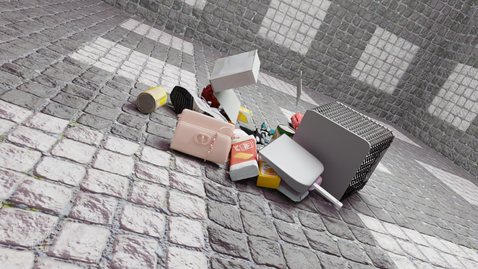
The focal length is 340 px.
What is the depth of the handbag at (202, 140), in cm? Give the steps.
Edges: (175, 128), (231, 146)
Real size ≈ 16.8 cm
Apparent size = sqrt((231 - 175)^2 + (146 - 128)^2) = 59 px
Distance = focal length * real size / apparent size = 340 * 16.8 / 59 = 96.8 cm
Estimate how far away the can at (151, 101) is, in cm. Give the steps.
Edges: (137, 107), (165, 92)
Real size ≈ 10.3 cm
Apparent size = sqrt((165 - 137)^2 + (107 - 92)^2) = 32 px
Distance = focal length * real size / apparent size = 340 * 10.3 / 32 = 109.4 cm
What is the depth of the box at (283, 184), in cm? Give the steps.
Edges: (258, 156), (308, 193)
Real size ≈ 18.4 cm
Apparent size = sqrt((308 - 258)^2 + (193 - 156)^2) = 62 px
Distance = focal length * real size / apparent size = 340 * 18.4 / 62 = 100.9 cm
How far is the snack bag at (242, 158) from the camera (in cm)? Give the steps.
Edges: (242, 137), (245, 179)
Real size ≈ 11.9 cm
Apparent size = sqrt((245 - 242)^2 + (179 - 137)^2) = 42 px
Distance = focal length * real size / apparent size = 340 * 11.9 / 42 = 96.3 cm
